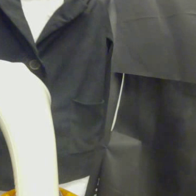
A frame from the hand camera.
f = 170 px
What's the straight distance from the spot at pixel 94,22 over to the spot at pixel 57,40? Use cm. About 13.2 cm apart.
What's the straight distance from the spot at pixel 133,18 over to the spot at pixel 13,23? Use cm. About 78.5 cm apart.
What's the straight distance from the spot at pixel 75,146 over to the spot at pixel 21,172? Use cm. About 30.2 cm apart.
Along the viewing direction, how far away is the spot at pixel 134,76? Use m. The depth is 1.010 m.
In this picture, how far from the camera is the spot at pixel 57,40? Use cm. Around 36.1 cm.
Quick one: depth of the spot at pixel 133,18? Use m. I'd say 0.872 m.
